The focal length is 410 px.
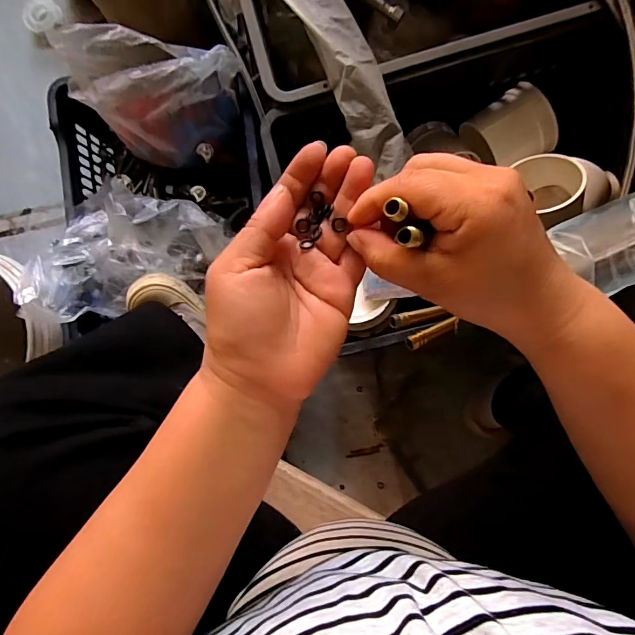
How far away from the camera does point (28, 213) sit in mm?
870

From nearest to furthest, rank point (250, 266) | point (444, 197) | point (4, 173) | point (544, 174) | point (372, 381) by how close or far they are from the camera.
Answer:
point (444, 197), point (250, 266), point (544, 174), point (372, 381), point (4, 173)

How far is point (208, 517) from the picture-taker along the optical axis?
0.209 m

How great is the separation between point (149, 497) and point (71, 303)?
502 mm

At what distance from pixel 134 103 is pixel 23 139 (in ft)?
1.563

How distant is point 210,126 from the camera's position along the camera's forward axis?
67.9 centimetres

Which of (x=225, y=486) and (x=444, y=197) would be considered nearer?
(x=444, y=197)

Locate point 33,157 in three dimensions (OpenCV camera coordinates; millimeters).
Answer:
(-603, -340, 872)

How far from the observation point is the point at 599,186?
0.551 m

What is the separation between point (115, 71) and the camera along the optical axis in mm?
585

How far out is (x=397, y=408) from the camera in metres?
0.782

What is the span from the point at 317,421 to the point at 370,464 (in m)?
0.129

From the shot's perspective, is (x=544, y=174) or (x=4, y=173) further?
(x=4, y=173)

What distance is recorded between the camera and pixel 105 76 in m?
0.587

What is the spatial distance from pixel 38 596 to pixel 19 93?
1024 millimetres

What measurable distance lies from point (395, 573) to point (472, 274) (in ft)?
0.594

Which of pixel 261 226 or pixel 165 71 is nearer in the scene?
pixel 261 226

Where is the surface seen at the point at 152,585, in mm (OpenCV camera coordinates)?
(-83, 135, 206)

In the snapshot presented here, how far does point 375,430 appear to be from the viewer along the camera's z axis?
2.568 feet

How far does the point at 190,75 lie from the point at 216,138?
12.3 centimetres

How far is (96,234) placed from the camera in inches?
25.08

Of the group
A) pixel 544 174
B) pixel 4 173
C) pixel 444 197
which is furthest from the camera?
pixel 4 173

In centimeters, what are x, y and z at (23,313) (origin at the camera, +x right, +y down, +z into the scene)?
(-39.1, -0.5, 54.8)
